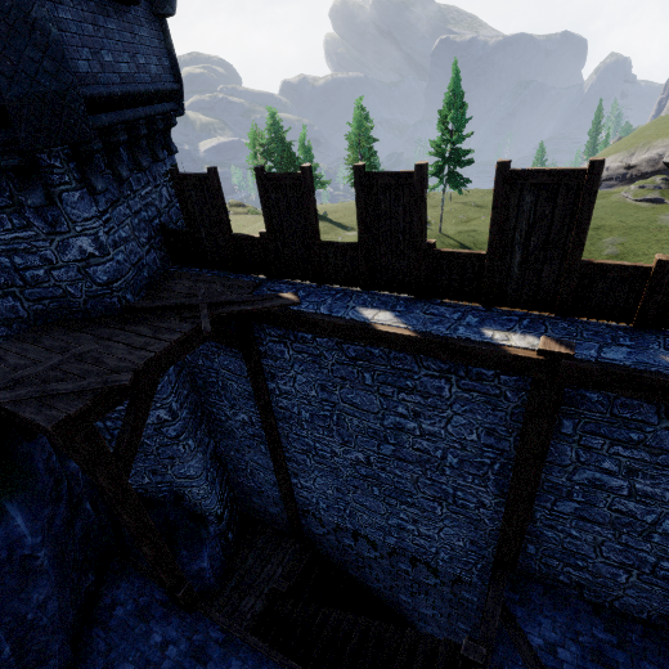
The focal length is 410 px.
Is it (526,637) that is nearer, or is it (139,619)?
(526,637)

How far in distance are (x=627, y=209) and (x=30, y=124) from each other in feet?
190

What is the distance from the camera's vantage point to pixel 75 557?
7280 mm

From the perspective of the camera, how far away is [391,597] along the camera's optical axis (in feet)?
35.0

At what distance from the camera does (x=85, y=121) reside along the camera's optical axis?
229 inches

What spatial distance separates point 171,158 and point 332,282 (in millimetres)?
5763

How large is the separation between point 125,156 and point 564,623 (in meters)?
11.5

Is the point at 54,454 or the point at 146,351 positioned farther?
the point at 54,454

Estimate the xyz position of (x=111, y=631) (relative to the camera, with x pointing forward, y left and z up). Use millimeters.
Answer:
(7414, 4239, -5633)

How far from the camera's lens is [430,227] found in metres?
48.7

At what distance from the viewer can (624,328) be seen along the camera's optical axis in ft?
18.1

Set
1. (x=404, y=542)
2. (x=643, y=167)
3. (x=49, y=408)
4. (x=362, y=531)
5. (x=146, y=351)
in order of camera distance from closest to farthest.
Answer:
(x=49, y=408) < (x=146, y=351) < (x=404, y=542) < (x=362, y=531) < (x=643, y=167)

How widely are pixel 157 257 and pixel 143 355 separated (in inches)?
136

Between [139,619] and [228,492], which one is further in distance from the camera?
[228,492]

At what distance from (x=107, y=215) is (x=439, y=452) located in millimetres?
6956

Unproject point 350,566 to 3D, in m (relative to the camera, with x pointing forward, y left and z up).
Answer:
(10.90, -0.43, -6.36)

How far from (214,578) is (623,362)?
34.5 ft

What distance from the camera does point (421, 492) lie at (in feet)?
25.8

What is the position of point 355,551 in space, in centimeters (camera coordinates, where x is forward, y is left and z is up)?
(1032, -54, -561)

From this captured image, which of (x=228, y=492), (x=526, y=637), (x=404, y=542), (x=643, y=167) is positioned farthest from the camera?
(x=643, y=167)

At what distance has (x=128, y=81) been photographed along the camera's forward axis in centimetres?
734

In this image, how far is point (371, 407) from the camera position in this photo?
7.34m

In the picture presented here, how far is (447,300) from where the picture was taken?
6.69 m
